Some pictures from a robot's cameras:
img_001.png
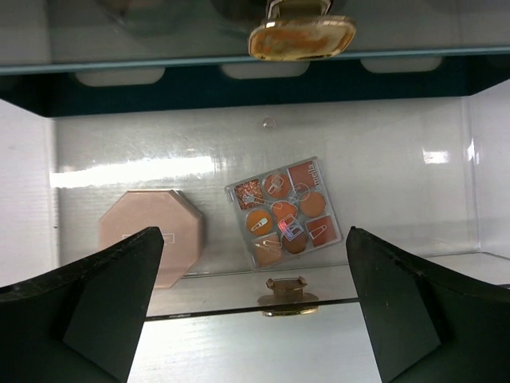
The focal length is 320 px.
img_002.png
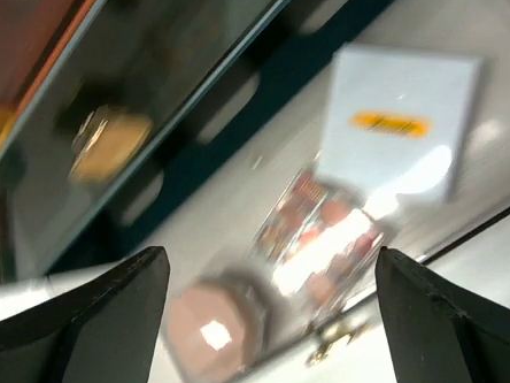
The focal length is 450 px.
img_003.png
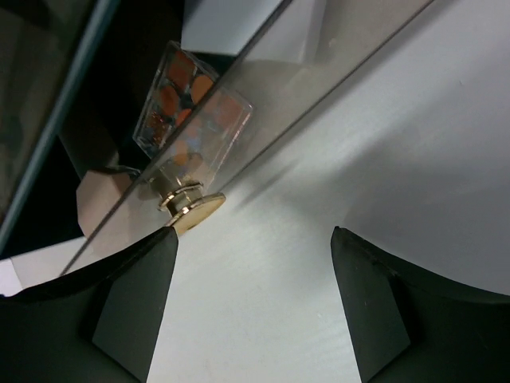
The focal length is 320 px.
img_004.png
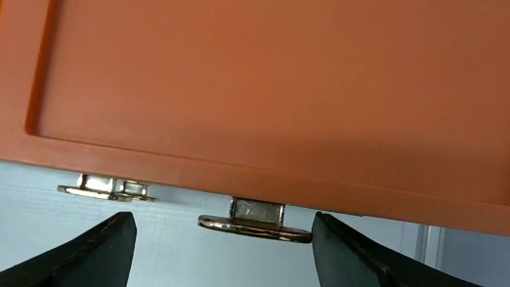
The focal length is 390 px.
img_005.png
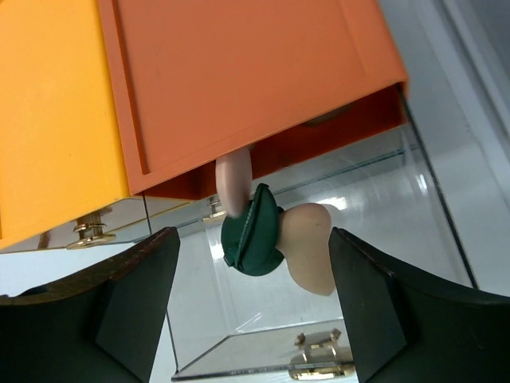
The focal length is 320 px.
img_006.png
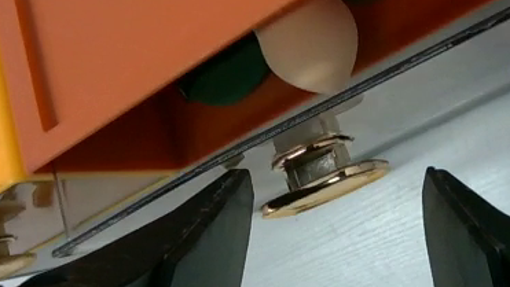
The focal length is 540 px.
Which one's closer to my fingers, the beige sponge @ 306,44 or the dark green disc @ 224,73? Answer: the beige sponge
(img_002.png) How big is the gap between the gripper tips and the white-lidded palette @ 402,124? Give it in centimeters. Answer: 14.3 centimetres in a straight line.
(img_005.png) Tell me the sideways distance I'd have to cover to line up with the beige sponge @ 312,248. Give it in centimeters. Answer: Best guess: 3.4 centimetres to the right.
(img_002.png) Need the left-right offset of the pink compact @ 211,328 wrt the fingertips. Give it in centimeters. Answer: Best guess: 3.8 centimetres to the left.
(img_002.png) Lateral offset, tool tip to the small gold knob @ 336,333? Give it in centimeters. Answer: Maybe 4.2 centimetres to the right.
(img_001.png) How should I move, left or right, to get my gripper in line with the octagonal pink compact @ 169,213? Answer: That's left.
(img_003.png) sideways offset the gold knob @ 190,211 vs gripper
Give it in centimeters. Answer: It comes to 3.2 centimetres to the left.
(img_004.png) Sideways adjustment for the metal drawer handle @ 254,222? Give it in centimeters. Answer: For the metal drawer handle @ 254,222: 1.1 centimetres to the right.
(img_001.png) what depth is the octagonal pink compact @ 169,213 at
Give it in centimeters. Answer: The camera is 19.8 centimetres from the octagonal pink compact @ 169,213.
